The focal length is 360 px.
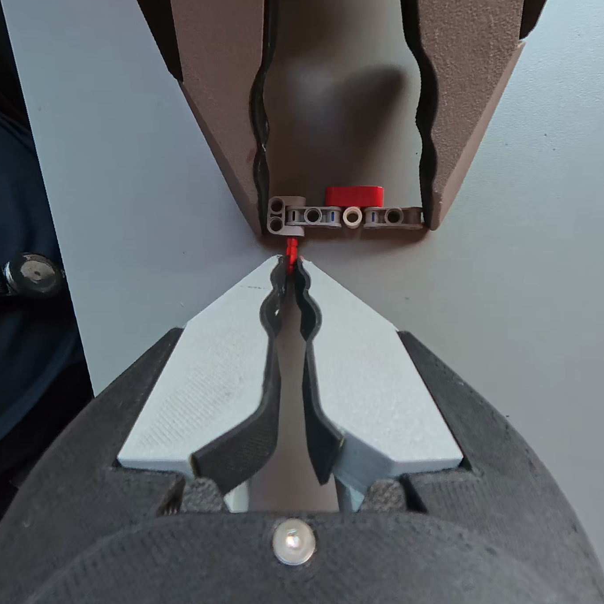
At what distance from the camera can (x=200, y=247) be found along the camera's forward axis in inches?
6.28

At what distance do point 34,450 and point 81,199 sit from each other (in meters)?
0.203

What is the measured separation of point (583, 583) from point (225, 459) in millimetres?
56

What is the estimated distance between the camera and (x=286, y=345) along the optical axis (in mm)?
157

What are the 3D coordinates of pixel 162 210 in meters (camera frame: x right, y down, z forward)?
(-0.065, -0.042, 0.161)

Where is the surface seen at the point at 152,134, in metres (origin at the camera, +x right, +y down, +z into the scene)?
(-0.069, -0.077, 0.159)

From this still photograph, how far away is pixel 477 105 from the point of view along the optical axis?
0.102m

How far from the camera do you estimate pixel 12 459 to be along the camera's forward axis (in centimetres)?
24.5

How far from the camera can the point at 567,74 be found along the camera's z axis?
0.139 m

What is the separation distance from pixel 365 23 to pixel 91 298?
171mm

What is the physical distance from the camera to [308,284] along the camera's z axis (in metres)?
0.118

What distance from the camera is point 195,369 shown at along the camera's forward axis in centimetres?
8.3

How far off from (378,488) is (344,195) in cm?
11.2

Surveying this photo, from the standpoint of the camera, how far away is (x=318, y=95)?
0.492 ft

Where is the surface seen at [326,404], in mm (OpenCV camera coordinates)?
(5, 21, 75)

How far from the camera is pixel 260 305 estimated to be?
0.105 metres
